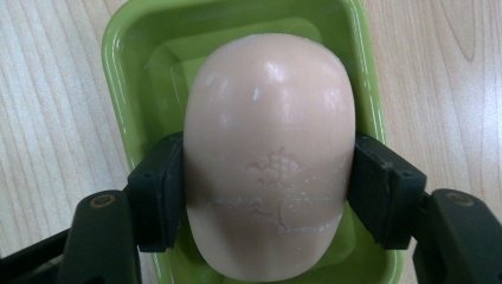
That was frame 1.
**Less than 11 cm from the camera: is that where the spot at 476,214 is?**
yes

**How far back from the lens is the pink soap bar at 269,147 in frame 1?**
Maybe 7.4 cm.

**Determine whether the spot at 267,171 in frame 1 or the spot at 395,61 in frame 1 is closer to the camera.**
The spot at 267,171 in frame 1, I think.

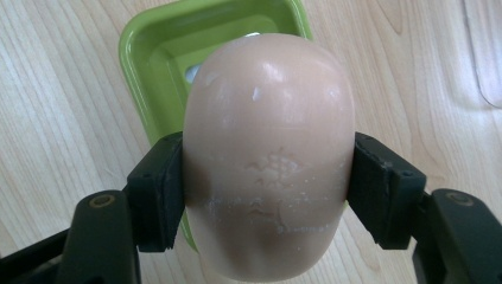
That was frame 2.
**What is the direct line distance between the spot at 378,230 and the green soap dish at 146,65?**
I'd say 12.6 cm.

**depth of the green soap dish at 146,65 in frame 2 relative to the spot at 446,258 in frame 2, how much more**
7.7 cm.

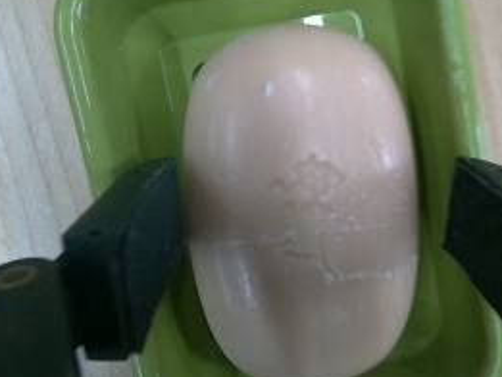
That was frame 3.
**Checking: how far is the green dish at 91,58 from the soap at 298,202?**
I get 5.9 cm.

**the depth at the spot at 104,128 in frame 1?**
Roughly 12.0 cm.

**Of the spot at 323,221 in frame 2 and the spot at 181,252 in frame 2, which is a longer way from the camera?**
The spot at 181,252 in frame 2 is farther.

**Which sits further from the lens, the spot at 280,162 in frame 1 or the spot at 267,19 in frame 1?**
The spot at 267,19 in frame 1 is further.

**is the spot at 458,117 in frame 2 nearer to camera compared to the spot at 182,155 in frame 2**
no

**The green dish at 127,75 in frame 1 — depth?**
The depth is 8.8 cm.

